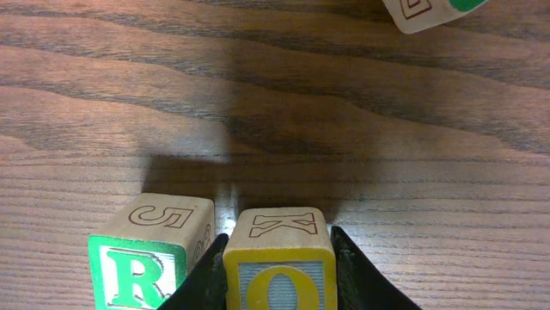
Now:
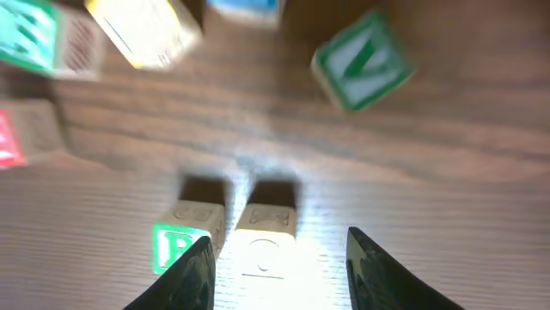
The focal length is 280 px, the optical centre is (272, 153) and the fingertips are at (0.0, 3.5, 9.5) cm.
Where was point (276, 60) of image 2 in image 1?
out of view
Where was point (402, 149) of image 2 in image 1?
[503, 99]
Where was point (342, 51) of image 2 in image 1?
out of view
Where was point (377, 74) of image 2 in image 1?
out of view
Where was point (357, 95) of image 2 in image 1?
out of view
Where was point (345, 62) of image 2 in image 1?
out of view
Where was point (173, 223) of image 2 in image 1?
[124, 234]
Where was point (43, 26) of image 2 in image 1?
out of view
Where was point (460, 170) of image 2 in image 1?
out of view
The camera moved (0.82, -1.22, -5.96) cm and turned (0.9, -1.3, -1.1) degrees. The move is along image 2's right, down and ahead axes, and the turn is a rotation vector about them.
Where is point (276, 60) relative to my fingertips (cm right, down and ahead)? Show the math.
Same point in image 1: out of view, so can't triangulate
Depth ~ 14.4 cm
Right of the camera = (x - centre x) * depth / focal length = (276 - 272) * 14.4 / 280 = 0.2 cm
Down from the camera = (y - centre y) * depth / focal length = (60 - 153) * 14.4 / 280 = -4.8 cm
From the fingertips = (right, down, depth) - fingertips = (0.2, -4.8, 14.4) - (0.0, 3.5, 9.5) = (0.2, -8.3, 4.9) cm
Would closing now pinch that exact spot? no
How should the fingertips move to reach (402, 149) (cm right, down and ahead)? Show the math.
Same point in image 1: (503, 99)
Lens distortion: small
With the camera's turn undone = (503, 99) rotated by (-0.9, 1.3, 1.1) degrees = (514, 107)
Disparity in x = 514 - 402 = 112 px
Pixels from centre = 514 - 272 = 242 px
Depth = (focal length * move right - pixels from centre * move ahead) / disparity = (280 * 0.82 - 242 * (-5.96)) / 112 = (229.6 - (-1442.32)) / 112 = 1671.92 / 112 = 14.9 cm
Right of the camera = (x - centre x) * depth / focal length = (402 - 272) * 14.9 / 280 = 6.9 cm
Down from the camera = (y - centre y) * depth / focal length = (149 - 153) * 14.9 / 280 = -0.2 cm
From the fingertips = (right, down, depth) - fingertips = (6.9, -0.2, 14.9) - (0.0, 3.5, 9.5) = (6.9, -3.7, 5.4) cm
Would closing now pinch that exact spot? no
